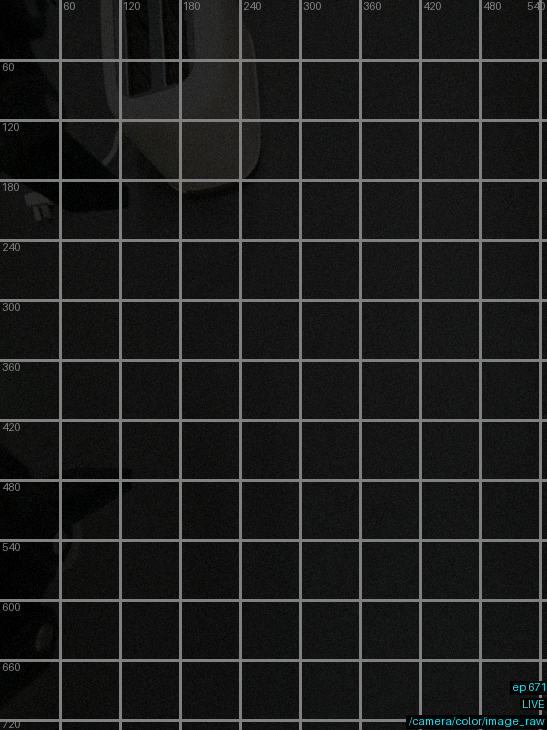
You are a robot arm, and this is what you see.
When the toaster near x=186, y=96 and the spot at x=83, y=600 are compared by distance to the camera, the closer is the toaster near x=186, y=96.
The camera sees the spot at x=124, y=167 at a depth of 627 millimetres.
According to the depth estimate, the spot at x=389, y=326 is 514 millimetres from the camera.
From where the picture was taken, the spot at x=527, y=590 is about 456 millimetres away.
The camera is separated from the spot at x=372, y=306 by 521 millimetres.
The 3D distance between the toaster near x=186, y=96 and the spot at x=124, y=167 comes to 242 millimetres.
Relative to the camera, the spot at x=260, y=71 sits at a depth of 585 millimetres.
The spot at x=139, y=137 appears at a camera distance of 472 millimetres.
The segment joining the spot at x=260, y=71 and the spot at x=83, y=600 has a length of 744 millimetres.
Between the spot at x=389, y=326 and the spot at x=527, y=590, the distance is 313 millimetres.
